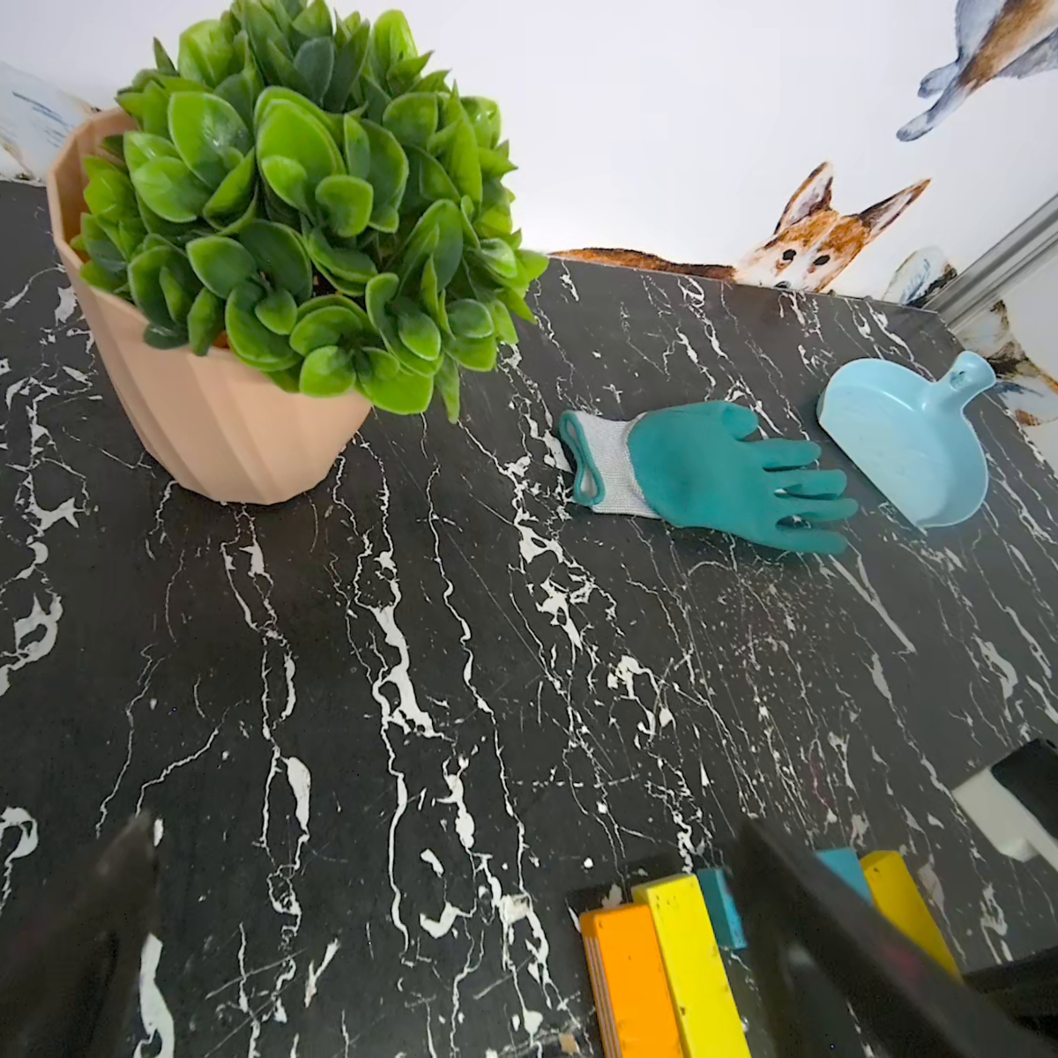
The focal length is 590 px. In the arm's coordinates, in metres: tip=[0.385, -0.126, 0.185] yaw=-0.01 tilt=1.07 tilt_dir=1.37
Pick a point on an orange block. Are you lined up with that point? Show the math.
Orange block: at (620, 938)
Spot straight below the gripper: (310, 891)
Gap right in the picture ≈ 0.129 m
Gap up in the picture ≈ -0.016 m
Picture right, in the arm's axes = (cos(yaw), sin(yaw)) = (cos(-0.01), sin(-0.01)) = (1.000, -0.010)
Picture up, in the arm's axes = (-sin(yaw), cos(yaw)) = (0.010, 1.000)
Move = gap right · picture right + gap up · picture up = 0.129 · (1.000, -0.010) + (-0.016) · (0.010, 1.000) = (0.129, -0.017) m
New position = tip + move = (0.385, -0.126) + (0.129, -0.017) = (0.514, -0.143) m
Length of the move = √(0.129² + (-0.017)²) = 0.130 m
Lined up (within 0.02 m)? 0.130 ≥ 0.02, so no
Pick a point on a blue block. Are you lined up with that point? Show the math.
Blue block: at (713, 879)
Spot straight below the gripper: (310, 891)
Gap right in the picture ≈ 0.182 m
Gap up in the picture ≈ 0.005 m
Picture right, in the arm's axes = (cos(yaw), sin(yaw)) = (cos(-0.01), sin(-0.01)) = (1.000, -0.010)
Picture up, in the arm's axes = (-sin(yaw), cos(yaw)) = (0.010, 1.000)
Move = gap right · picture right + gap up · picture up = 0.182 · (1.000, -0.010) + 0.005 · (0.010, 1.000) = (0.182, 0.003) m
New position = tip + move = (0.385, -0.126) + (0.182, 0.003) = (0.567, -0.123) m
Length of the move = √(0.182² + 0.003²) = 0.182 m
Lined up (within 0.02 m)? 0.182 ≥ 0.02, so no
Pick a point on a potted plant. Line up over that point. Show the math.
Potted plant: at (290, 248)
Spot straight below the gripper: (310, 891)
Gap right in the picture ≈ -0.043 m
Gap up in the picture ≈ 0.140 m
Picture right, in the arm's axes = (cos(yaw), sin(yaw)) = (cos(-0.01), sin(-0.01)) = (1.000, -0.010)
Picture up, in the arm's axes = (-sin(yaw), cos(yaw)) = (0.010, 1.000)
Move = gap right · picture right + gap up · picture up = -0.043 · (1.000, -0.010) + 0.140 · (0.010, 1.000) = (-0.042, 0.140) m
New position = tip + move = (0.385, -0.126) + (-0.042, 0.140) = (0.343, 0.014) m
Length of the move = √((-0.042)² + 0.140²) = 0.146 m
Already lined up (within 0.02 m)? 0.146 ≥ 0.02, so no
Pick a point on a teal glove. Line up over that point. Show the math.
Teal glove: at (678, 468)
Spot straight below the gripper: (310, 891)
Gap right in the picture ≈ 0.202 m
Gap up in the picture ≈ 0.219 m
Picture right, in the arm's axes = (cos(yaw), sin(yaw)) = (cos(-0.01), sin(-0.01)) = (1.000, -0.010)
Picture up, in the arm's axes = (-sin(yaw), cos(yaw)) = (0.010, 1.000)
Move = gap right · picture right + gap up · picture up = 0.202 · (1.000, -0.010) + 0.219 · (0.010, 1.000) = (0.204, 0.217) m
New position = tip + move = (0.385, -0.126) + (0.204, 0.217) = (0.589, 0.091) m
Length of the move = √(0.204² + 0.217²) = 0.298 m
Already lined up (within 0.02 m)? 0.298 ≥ 0.02, so no
